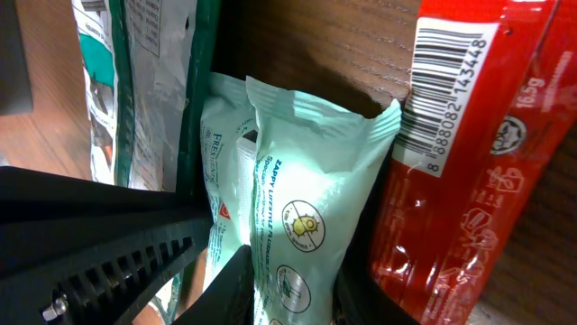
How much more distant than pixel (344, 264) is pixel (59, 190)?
Approximately 23 mm.
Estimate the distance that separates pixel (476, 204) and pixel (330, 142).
About 37 mm, straight-line.
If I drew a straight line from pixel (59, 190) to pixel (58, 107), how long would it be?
I get 225 mm.
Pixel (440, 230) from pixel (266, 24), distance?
Just about 82 mm.
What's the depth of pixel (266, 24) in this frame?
It's about 99 mm away.
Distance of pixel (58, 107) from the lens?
Close to 271 mm.
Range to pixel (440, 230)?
It's 71 mm away.
